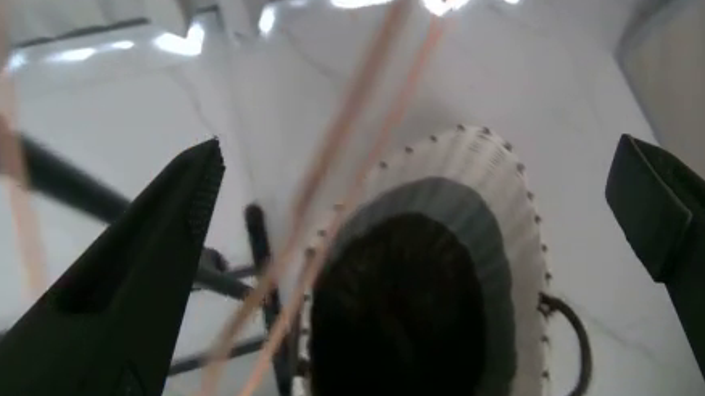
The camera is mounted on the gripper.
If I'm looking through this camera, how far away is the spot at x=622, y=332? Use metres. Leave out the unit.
1.069
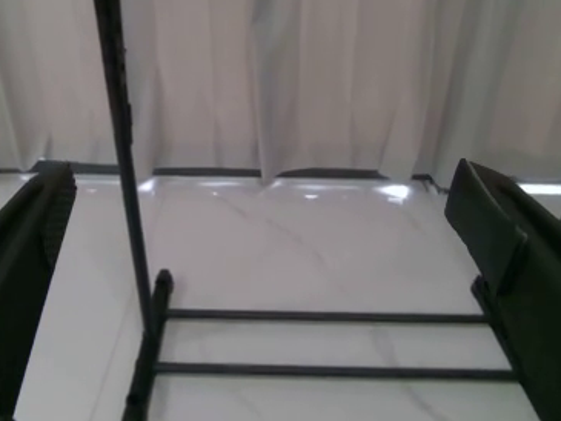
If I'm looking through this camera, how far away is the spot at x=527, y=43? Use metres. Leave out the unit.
1.360
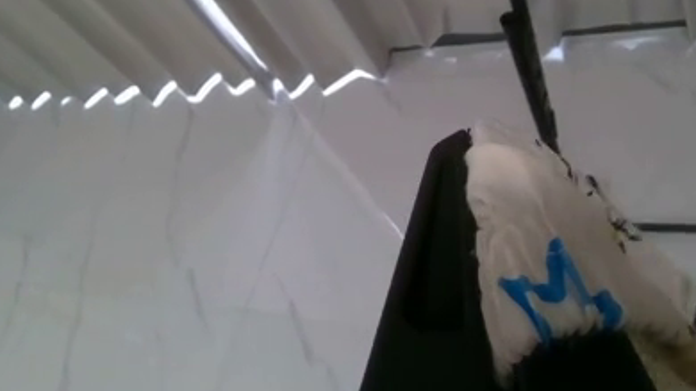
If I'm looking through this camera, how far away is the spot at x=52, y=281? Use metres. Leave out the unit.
2.007
